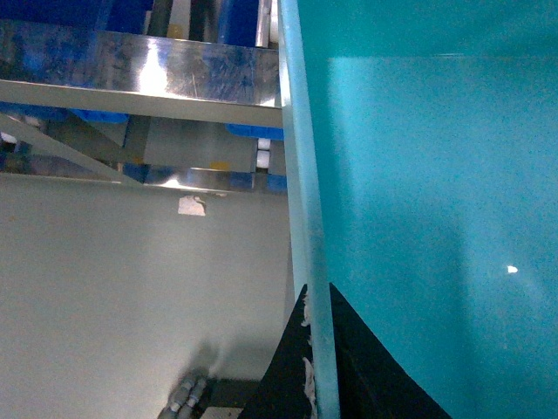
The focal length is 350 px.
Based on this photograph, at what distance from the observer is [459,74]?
0.621ft

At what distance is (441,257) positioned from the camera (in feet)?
0.561

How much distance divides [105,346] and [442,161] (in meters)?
0.867

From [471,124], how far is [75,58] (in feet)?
0.730

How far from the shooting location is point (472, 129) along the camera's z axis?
0.185 m

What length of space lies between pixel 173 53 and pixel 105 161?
1.004 ft

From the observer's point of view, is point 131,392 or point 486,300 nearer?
point 486,300

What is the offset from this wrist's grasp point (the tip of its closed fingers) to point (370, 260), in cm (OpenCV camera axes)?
(3.2, -0.2, 6.7)

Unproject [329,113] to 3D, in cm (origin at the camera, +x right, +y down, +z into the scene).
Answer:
(2.3, -5.2, 17.9)

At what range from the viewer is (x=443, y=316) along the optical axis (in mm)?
165

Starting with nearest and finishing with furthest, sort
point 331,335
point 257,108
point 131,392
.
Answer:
point 331,335 < point 257,108 < point 131,392

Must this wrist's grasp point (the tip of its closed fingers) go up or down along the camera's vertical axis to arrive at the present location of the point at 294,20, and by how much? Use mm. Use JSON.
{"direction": "up", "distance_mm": 72}

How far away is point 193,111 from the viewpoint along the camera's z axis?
216 mm

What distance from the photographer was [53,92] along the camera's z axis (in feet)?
0.671

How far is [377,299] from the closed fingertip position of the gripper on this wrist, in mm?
73

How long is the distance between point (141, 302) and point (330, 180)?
0.777 meters

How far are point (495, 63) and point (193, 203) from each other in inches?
29.18

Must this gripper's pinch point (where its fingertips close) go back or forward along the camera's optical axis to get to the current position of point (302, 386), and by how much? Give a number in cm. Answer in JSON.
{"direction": "back", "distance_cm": 3.7}

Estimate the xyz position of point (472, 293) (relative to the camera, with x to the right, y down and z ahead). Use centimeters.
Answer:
(9.1, 3.7, 17.0)

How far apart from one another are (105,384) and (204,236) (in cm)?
40.5

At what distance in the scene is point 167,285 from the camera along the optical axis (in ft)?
2.744

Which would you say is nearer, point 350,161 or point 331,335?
point 331,335

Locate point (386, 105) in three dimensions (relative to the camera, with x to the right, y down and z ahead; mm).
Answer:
(53, -58, 182)

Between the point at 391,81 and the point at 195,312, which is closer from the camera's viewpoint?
the point at 391,81

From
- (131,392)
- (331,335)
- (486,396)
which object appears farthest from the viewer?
(131,392)

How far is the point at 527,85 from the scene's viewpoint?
19.2 centimetres

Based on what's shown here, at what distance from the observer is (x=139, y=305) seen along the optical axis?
82.7cm
